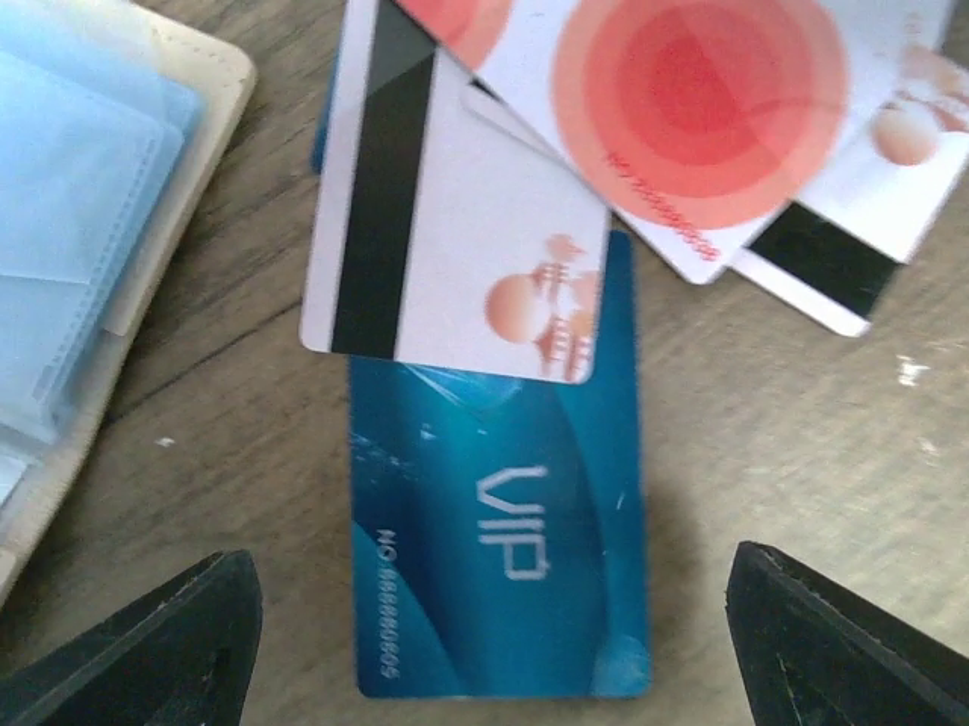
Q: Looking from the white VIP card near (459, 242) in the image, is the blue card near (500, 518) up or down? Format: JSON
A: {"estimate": "down"}
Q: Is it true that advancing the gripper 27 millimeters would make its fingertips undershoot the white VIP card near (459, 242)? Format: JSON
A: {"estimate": true}
